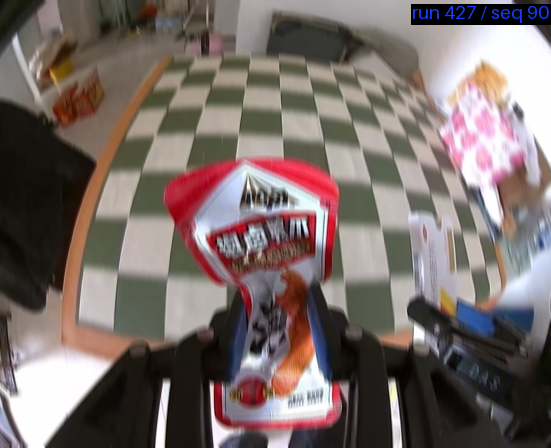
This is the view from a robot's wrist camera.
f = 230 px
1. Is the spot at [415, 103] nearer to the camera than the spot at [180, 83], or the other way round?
The spot at [180, 83].
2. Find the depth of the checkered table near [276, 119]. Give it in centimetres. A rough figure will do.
~41cm.
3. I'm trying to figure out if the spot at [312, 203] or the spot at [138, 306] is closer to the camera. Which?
The spot at [312, 203].
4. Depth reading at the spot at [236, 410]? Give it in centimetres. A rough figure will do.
~8cm.
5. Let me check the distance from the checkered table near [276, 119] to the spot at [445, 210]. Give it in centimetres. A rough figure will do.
~41cm.
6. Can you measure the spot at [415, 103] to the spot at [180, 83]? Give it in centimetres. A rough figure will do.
~69cm.
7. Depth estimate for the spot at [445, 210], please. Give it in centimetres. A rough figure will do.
~39cm.
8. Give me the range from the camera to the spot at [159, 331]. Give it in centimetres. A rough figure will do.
~24cm.
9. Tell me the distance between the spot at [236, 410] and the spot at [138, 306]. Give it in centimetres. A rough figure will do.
~23cm.
